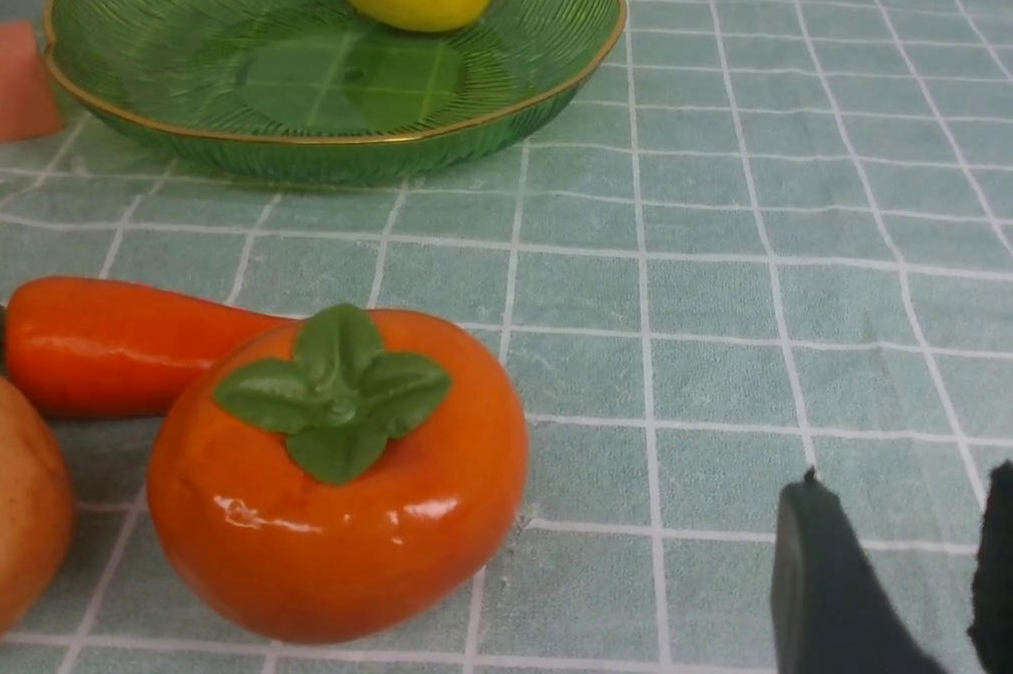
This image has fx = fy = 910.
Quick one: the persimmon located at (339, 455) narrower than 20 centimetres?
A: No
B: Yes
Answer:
B
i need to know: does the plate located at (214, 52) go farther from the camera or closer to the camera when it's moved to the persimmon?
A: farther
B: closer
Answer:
B
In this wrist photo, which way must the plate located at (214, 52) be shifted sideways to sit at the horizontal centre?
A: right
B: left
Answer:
A
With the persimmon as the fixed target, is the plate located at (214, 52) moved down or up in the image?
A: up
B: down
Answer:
B
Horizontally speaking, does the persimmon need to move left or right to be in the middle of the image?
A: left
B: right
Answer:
B
